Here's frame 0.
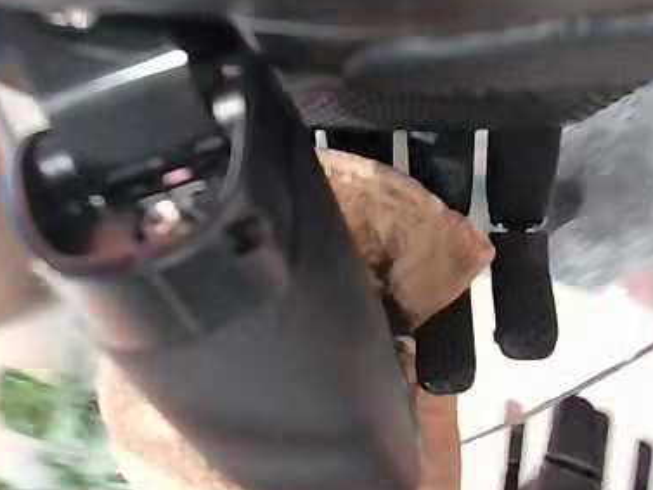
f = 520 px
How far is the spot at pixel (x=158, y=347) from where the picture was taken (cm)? 6.7 centimeters
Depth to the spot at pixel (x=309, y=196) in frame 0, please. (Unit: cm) 6.9 centimeters
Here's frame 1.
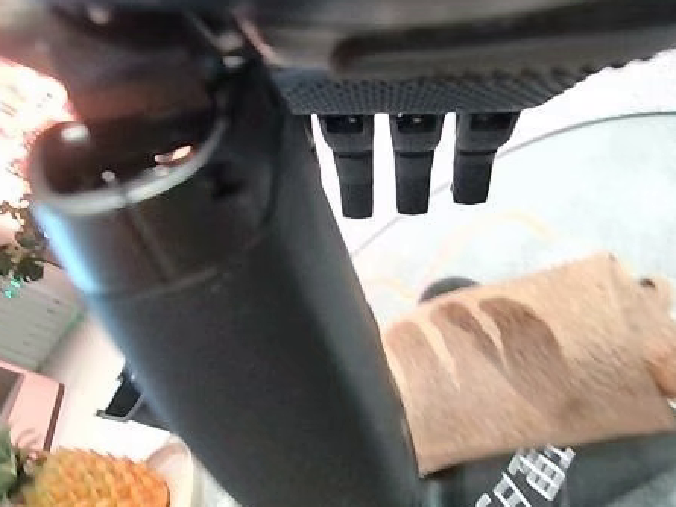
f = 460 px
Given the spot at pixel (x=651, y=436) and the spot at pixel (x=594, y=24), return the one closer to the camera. The spot at pixel (x=594, y=24)
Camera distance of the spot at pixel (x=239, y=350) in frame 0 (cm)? 7.0 centimeters
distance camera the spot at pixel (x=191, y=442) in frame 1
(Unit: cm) 7.7 centimeters
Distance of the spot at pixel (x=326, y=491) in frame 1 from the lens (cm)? 8.6 centimeters
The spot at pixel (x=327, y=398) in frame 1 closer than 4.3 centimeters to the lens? No
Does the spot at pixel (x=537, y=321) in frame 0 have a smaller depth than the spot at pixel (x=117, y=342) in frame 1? No
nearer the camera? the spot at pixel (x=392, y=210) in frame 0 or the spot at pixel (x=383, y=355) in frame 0 The spot at pixel (x=383, y=355) in frame 0
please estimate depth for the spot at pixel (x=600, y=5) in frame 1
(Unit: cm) 4.7 centimeters
